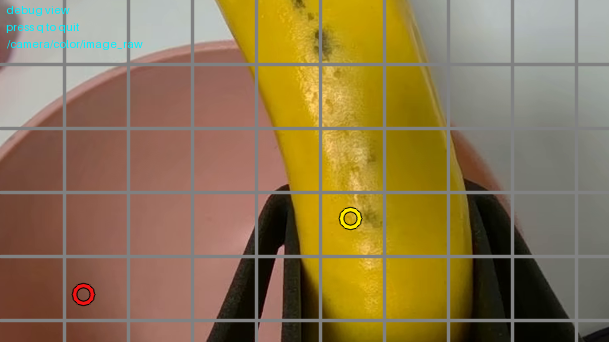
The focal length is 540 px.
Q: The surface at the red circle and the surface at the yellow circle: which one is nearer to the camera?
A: the surface at the yellow circle
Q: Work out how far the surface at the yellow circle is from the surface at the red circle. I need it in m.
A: 0.120 meters
